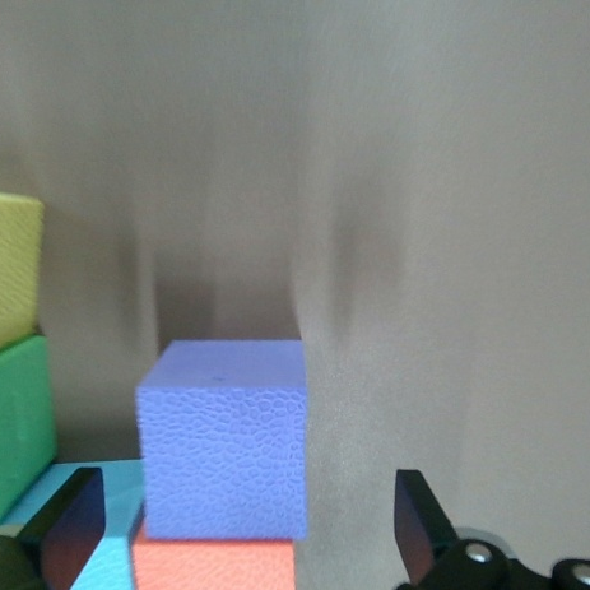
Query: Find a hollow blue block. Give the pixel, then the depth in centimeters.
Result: can't see any hollow blue block
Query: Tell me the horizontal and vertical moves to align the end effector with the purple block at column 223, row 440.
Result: left 0.8cm, up 2.0cm
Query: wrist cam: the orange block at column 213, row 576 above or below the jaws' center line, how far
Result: down 3.2cm
